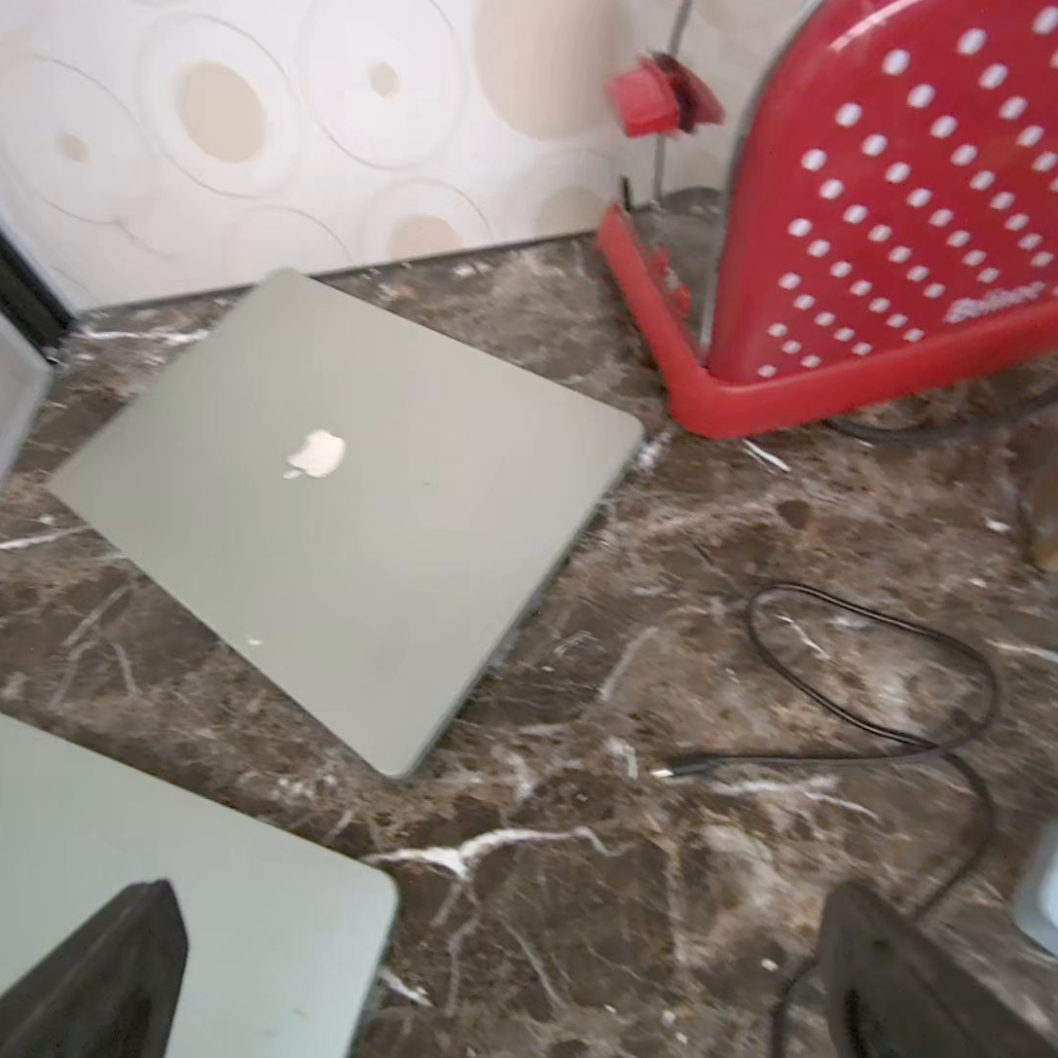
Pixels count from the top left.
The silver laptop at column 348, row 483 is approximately 21 centimetres in width.
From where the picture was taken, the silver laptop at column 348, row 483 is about 36 centimetres away.
